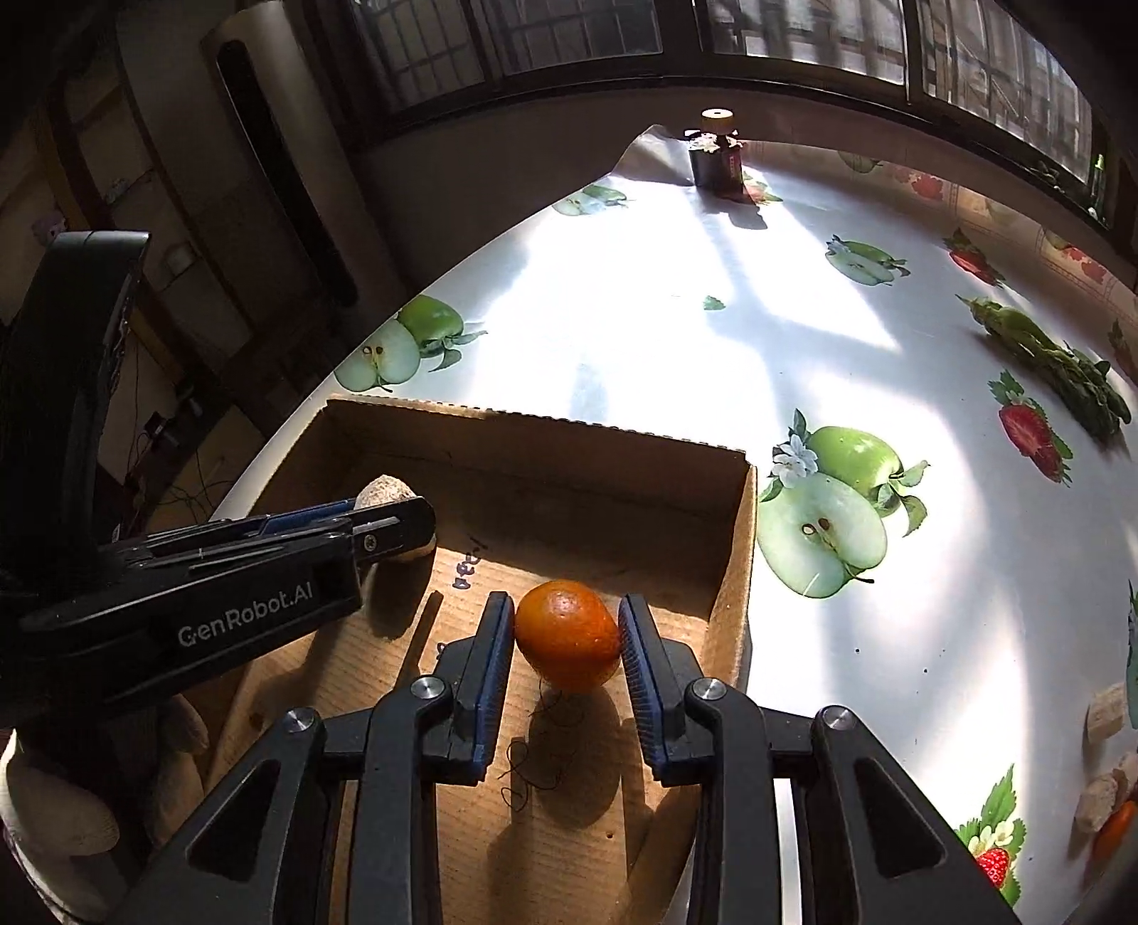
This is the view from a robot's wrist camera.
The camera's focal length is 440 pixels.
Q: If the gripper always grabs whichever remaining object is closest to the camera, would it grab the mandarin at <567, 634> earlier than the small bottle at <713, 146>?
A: yes
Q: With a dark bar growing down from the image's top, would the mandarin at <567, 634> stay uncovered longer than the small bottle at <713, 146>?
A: yes
